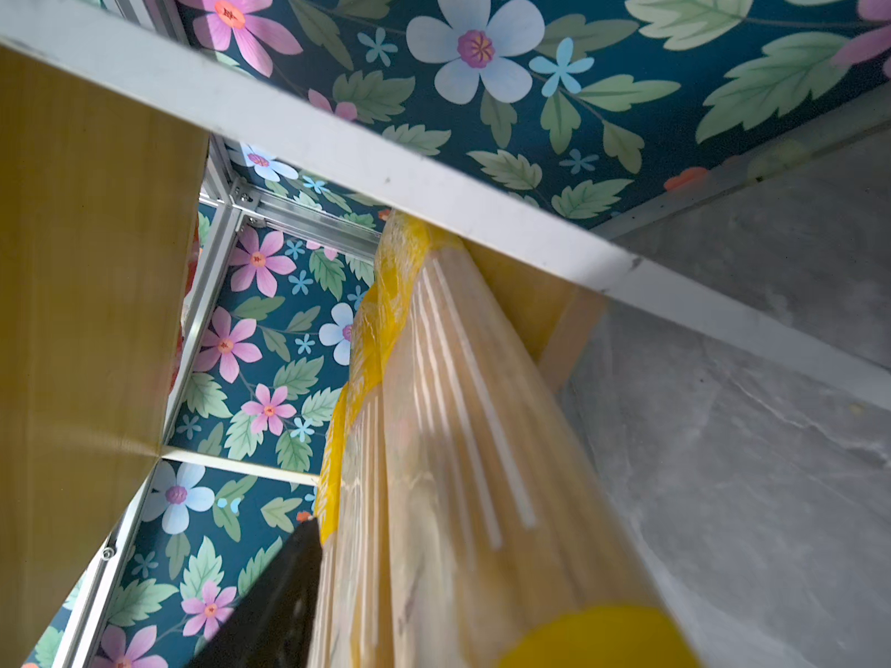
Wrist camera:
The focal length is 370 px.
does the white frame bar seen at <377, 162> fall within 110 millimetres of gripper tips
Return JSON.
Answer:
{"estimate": true}
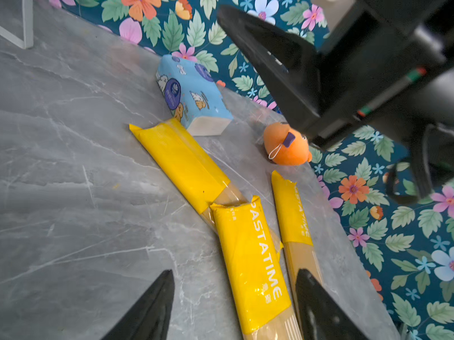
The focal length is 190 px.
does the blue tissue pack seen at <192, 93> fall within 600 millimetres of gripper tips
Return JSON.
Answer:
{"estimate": true}
